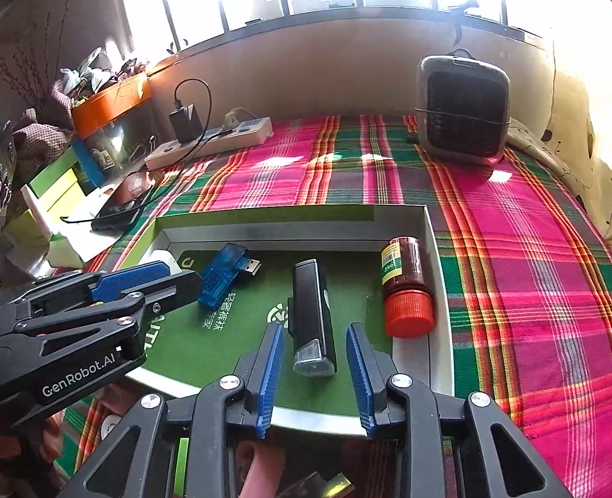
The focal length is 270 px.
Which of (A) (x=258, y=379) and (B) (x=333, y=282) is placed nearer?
(A) (x=258, y=379)

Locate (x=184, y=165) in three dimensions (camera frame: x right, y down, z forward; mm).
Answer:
(-212, -147, 413)

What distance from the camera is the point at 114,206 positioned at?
0.312m

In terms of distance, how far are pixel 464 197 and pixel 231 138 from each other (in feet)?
1.154

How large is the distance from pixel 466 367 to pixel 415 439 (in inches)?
3.97

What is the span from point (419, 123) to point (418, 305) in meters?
0.260

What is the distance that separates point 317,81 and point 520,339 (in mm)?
512

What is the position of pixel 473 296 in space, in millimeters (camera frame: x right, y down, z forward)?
(116, 31, 155)

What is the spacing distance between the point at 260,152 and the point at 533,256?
36.7 centimetres

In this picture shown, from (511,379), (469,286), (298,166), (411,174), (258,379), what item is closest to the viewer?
(258,379)

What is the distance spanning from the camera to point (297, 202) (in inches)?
10.36

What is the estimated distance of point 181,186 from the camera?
0.350 m

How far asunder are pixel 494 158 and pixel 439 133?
78mm

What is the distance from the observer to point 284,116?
1.663ft

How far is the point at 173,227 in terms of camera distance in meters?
0.234

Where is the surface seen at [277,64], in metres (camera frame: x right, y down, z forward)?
(-0.059, -0.369, 0.435)

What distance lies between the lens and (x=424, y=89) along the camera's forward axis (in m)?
0.245

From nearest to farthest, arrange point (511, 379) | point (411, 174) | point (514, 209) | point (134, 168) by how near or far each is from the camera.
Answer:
point (511, 379)
point (514, 209)
point (411, 174)
point (134, 168)

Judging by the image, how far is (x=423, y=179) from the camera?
26.2cm

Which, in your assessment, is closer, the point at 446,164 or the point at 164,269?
the point at 164,269

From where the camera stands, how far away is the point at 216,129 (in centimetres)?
44.7

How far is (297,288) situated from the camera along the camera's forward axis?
15.2 cm

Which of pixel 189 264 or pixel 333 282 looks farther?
pixel 189 264
